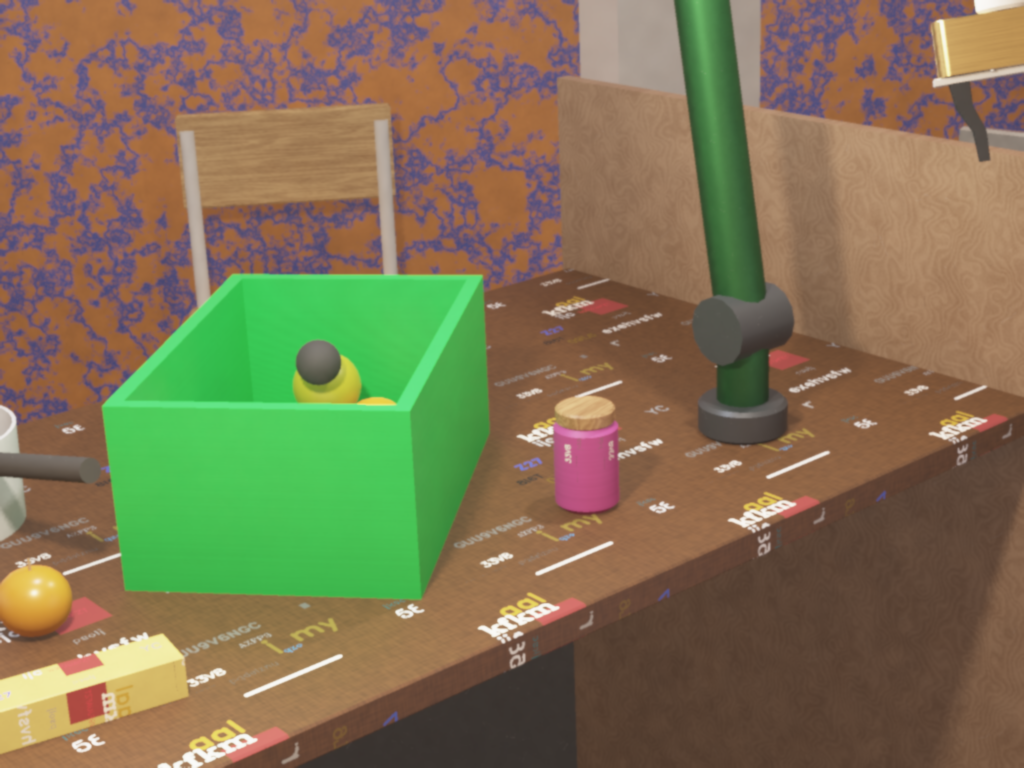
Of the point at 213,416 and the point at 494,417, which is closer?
the point at 213,416

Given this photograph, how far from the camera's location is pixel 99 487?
1.756 m

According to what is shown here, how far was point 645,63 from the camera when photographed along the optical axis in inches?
142.95

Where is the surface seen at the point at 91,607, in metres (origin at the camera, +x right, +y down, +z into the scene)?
(-0.356, 0.189, 1.511)

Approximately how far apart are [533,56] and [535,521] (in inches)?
91.10

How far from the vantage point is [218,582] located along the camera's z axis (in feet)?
4.996

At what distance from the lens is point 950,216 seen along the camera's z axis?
6.250 ft

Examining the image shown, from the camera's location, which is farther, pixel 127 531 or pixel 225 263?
pixel 225 263

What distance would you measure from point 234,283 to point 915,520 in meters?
0.826

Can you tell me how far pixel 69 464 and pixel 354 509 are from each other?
0.244 m

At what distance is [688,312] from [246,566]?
2.817 ft

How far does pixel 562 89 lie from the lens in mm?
2328

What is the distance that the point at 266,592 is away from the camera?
1520mm

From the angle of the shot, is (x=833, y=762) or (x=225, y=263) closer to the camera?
(x=833, y=762)

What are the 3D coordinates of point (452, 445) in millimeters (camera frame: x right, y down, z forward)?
(-55, 56, 1638)

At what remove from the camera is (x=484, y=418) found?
181.9 cm

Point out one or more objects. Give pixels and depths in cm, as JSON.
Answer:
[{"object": "ball", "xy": [318, 362], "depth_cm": 169.1}]

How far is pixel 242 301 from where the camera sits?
1.821m
